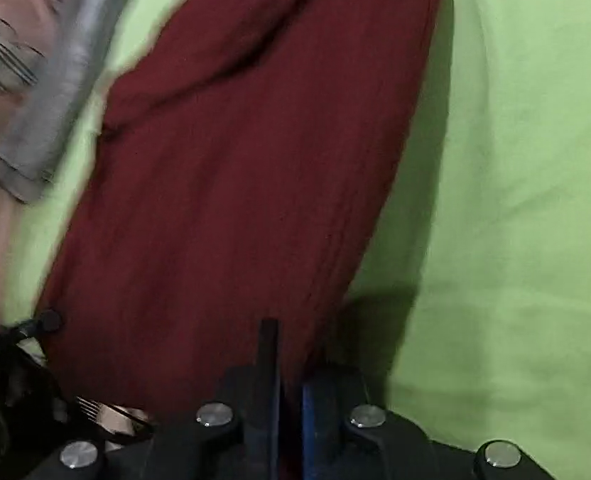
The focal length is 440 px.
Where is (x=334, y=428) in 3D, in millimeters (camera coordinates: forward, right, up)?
(79, 8, -36)

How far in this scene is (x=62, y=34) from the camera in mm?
749

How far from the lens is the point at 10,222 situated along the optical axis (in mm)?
693

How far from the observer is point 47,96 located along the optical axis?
2.224 feet

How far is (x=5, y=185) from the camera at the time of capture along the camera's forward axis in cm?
68.1

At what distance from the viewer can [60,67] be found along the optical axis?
2.246ft

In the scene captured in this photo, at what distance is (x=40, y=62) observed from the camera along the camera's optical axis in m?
0.75

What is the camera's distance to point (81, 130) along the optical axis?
596 millimetres

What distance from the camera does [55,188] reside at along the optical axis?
57.8 centimetres

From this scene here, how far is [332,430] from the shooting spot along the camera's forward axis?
0.08 meters

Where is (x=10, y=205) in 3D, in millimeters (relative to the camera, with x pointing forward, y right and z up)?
(702, -536, 60)

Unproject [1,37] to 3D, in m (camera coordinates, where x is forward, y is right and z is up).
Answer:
(0.666, -0.588, 0.400)
